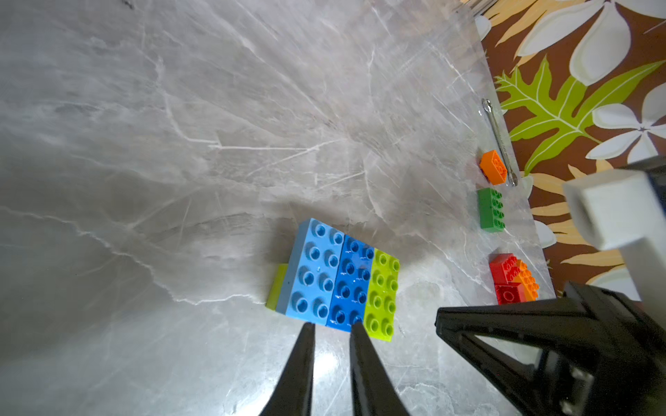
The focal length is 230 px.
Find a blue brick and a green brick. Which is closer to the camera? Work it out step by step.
Blue brick: at (304, 301), depth ≈ 15.3 cm
Green brick: at (491, 215), depth ≈ 37.4 cm
Comparison: 15.3 < 37.4
Closer: blue brick
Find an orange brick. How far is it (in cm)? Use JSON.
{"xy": [491, 165], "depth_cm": 40.4}
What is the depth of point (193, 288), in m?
0.155
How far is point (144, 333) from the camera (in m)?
0.138
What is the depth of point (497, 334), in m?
0.139
